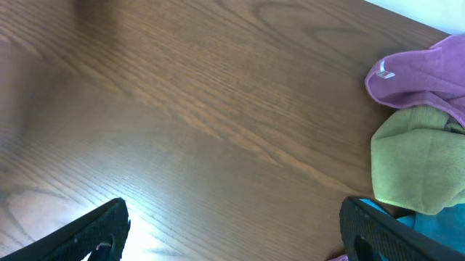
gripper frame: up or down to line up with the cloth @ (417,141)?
Shift down.
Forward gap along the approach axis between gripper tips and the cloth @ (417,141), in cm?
It's 23.9 centimetres.
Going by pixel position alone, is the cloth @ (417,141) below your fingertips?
No.
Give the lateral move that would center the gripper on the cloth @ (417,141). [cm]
27.7 centimetres right, roughly.
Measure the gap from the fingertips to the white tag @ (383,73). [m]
Approximately 0.407 metres.
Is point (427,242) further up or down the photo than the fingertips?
Point (427,242) is further down in the photo.
